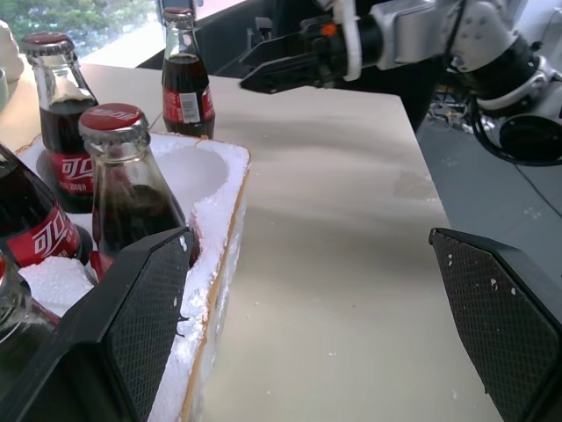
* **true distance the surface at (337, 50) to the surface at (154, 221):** 23.4 centimeters
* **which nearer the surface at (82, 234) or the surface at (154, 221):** The surface at (154, 221)
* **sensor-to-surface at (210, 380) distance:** 23.8 centimeters
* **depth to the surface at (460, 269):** 8.6 centimeters
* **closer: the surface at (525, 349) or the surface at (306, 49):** The surface at (525, 349)
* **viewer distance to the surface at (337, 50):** 31.3 centimeters
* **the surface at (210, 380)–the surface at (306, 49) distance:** 29.6 centimeters
